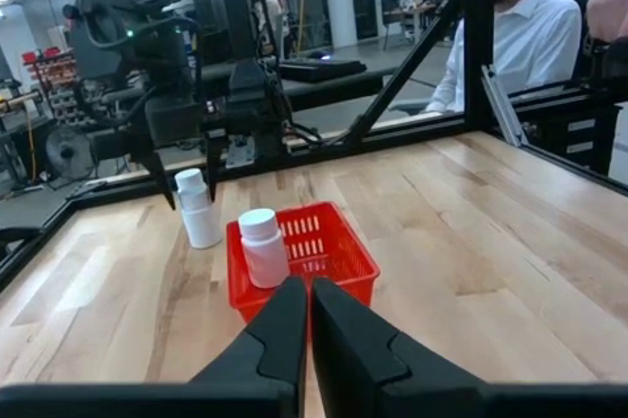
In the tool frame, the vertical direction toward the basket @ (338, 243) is down.
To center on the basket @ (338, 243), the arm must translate right.
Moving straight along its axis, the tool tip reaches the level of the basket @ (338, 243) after 27.6 cm.
